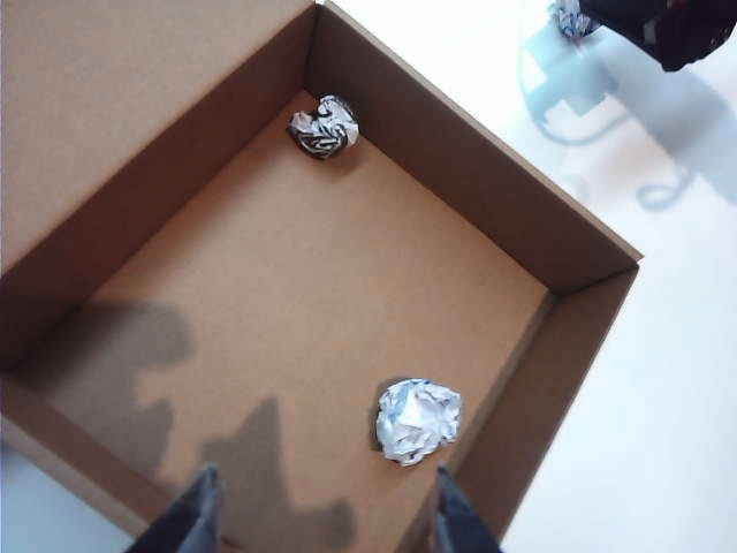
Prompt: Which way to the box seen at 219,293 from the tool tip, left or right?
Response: left

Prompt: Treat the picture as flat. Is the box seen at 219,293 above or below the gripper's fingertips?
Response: above

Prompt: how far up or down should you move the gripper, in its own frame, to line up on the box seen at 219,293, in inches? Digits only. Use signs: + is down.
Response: 1.9

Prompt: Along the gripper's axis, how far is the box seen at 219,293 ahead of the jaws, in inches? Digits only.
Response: 5.8

